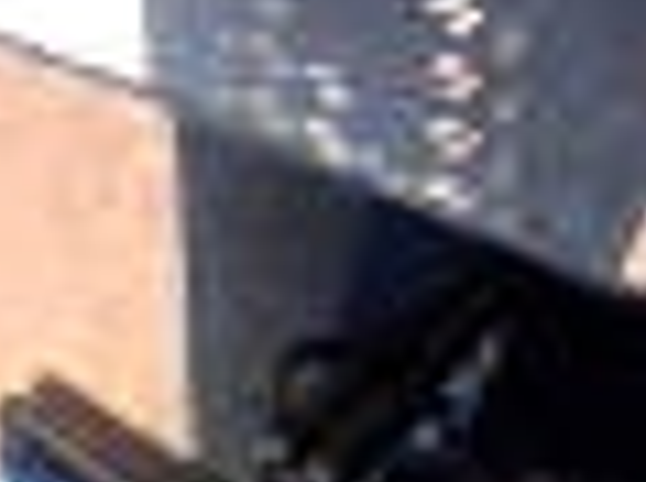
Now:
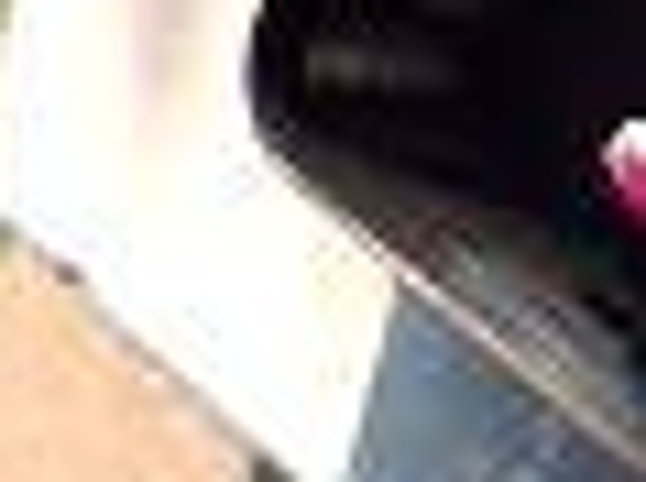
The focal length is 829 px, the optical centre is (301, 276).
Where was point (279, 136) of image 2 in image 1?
out of view
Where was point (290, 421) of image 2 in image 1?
[100, 30]
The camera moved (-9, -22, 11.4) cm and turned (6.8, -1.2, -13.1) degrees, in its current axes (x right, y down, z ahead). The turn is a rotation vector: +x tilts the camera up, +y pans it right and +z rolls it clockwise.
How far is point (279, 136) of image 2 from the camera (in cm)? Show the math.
Match in image 1: out of view, so can't triangulate
Depth by eye ≈ 27.9 cm
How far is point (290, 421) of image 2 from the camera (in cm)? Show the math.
Match in image 1: (100, 30)
Lens distortion: too large to triangulate
Depth by eye ≈ 48.2 cm
